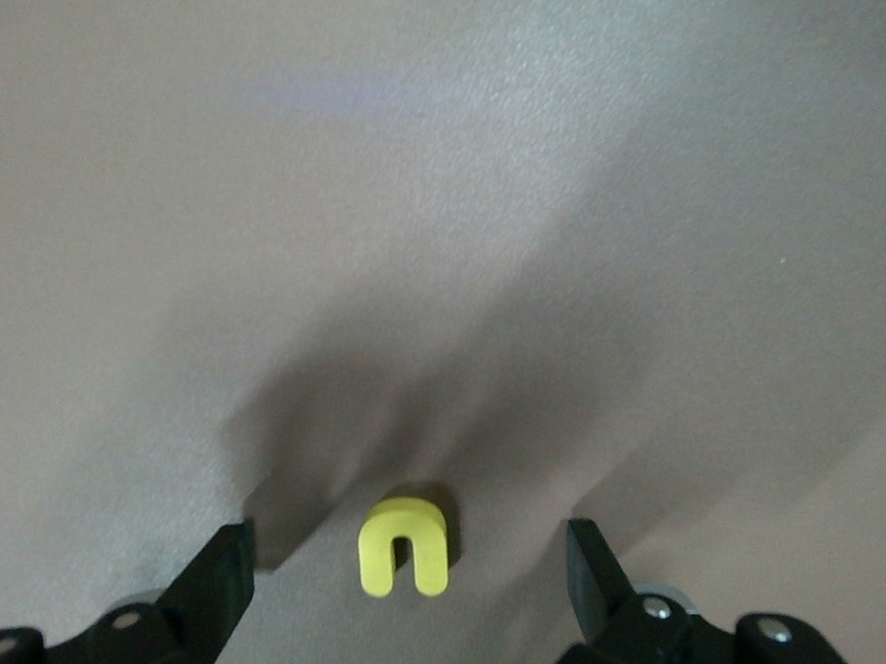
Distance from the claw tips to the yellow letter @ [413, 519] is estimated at 0.03 meters.
